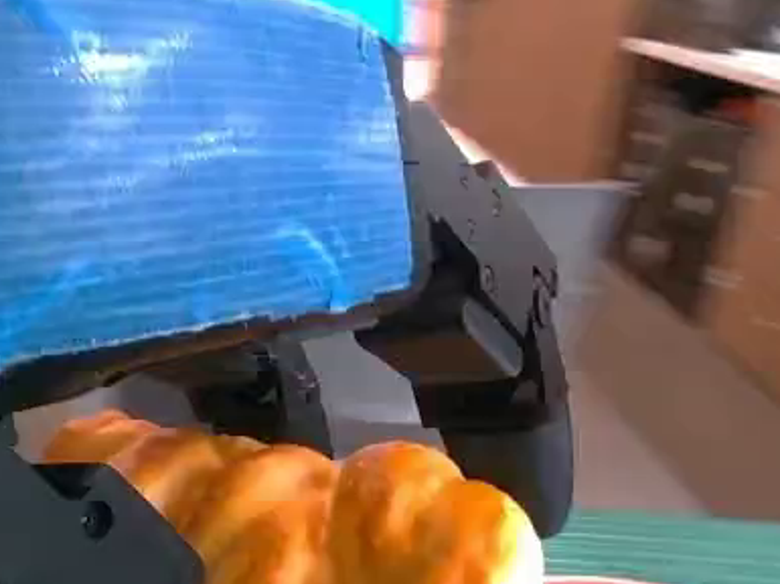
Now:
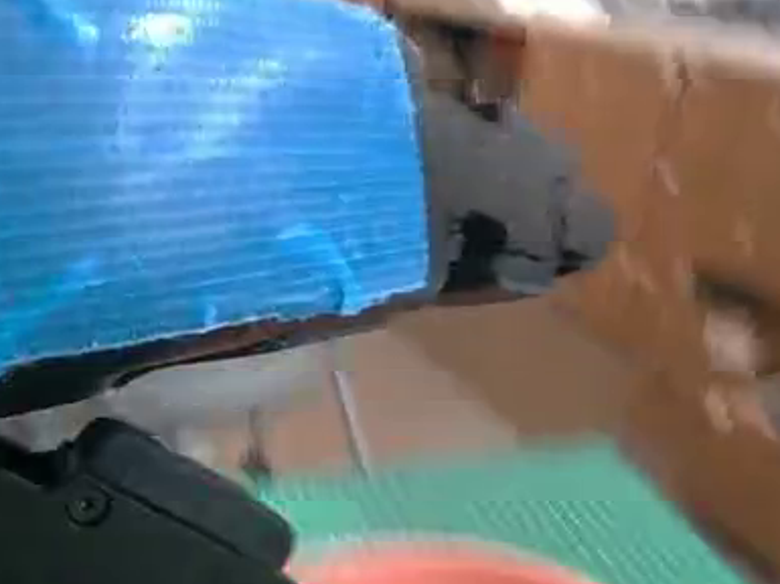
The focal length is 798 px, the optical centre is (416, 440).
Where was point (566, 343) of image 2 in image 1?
[759, 417]
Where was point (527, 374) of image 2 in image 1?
[713, 441]
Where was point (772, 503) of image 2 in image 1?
out of view
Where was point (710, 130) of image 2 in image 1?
out of view
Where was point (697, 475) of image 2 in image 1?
out of view
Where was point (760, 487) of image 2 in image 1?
out of view
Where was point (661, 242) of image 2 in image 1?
out of view
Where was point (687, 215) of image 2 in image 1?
out of view
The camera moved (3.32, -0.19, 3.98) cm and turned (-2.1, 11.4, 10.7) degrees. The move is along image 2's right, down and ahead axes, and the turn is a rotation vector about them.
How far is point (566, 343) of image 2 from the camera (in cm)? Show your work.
In image 1: (759, 417)
Lens distortion: small
Corrected for the turn = (759, 417) rotated by (2.1, -11.4, -10.7) degrees = (573, 345)
Parallax in x = 573 - 566 = 7 px, too small to triangulate
Estimated depth ≈ 223.8 cm
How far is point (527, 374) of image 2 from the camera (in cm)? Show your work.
In image 1: (713, 441)
Lens distortion: small
Corrected for the turn = (713, 441) rotated by (2.1, -11.4, -10.7) degrees = (536, 374)
Parallax in x = 536 - 527 = 9 px, too small to triangulate
Estimated depth ≈ 206.2 cm
